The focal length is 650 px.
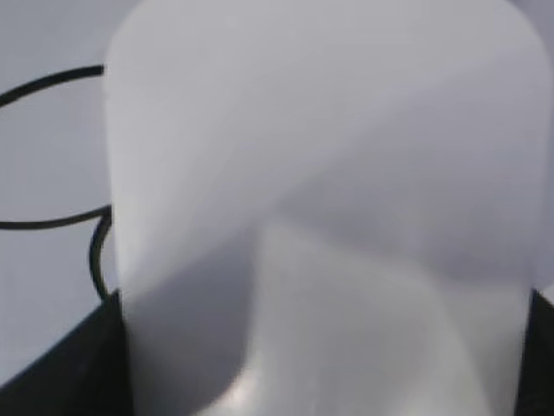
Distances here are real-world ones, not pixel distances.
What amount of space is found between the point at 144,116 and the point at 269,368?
0.041 meters

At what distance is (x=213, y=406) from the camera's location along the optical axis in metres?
0.101

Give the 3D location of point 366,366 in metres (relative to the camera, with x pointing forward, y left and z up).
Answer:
(0.097, -0.013, -0.023)

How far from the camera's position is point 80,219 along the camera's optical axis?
139mm

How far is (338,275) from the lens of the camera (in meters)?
0.093

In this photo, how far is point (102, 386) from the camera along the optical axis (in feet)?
0.305

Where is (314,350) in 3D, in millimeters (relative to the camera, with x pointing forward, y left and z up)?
(97, -6, -21)

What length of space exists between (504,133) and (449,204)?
12 mm

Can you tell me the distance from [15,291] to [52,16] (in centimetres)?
6.1

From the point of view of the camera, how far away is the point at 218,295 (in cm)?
9.6

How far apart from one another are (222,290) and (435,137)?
0.037 metres

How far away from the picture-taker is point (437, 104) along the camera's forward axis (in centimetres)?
8.5

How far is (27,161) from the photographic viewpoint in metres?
0.134

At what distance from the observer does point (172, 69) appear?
8.6 centimetres

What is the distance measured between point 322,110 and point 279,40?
0.011 metres

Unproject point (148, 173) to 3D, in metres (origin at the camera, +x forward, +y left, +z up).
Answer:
(0.091, 0.017, 0.005)

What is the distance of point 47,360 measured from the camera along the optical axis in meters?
0.093
